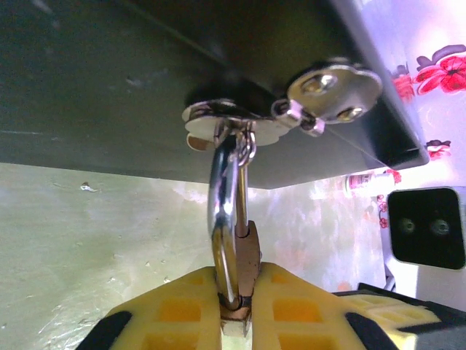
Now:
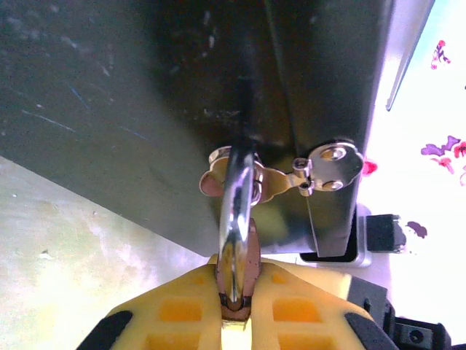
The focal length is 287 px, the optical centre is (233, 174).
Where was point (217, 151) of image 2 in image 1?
moved
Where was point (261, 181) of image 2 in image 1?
moved
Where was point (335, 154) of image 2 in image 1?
moved
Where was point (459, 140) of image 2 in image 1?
out of view
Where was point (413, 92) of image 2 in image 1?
out of view
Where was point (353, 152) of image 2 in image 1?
moved
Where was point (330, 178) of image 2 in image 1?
moved
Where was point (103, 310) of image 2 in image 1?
[167, 243]
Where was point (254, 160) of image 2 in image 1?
moved
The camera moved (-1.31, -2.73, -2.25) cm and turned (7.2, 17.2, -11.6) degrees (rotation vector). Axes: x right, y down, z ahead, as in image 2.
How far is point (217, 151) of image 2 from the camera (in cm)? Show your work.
Same point in image 1: it moved, so can't triangulate
Depth ≈ 6.8 cm
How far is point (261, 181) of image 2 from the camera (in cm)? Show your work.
Same point in image 1: it moved, so can't triangulate
Depth ≈ 7.0 cm
